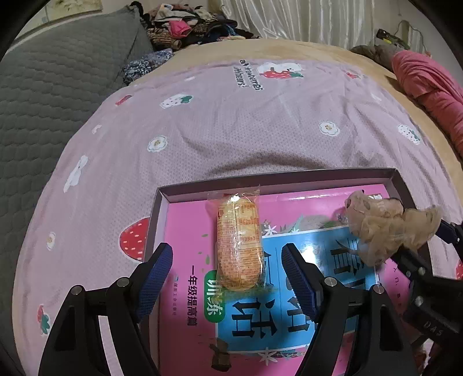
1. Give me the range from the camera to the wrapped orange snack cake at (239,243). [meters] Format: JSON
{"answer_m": 0.145}
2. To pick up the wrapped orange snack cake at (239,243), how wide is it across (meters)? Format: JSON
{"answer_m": 0.038}
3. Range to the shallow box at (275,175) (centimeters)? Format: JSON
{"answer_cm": 17.7}
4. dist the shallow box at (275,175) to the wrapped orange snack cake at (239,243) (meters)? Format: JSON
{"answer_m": 0.078}
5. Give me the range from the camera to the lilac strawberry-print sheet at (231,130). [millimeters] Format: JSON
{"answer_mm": 247}
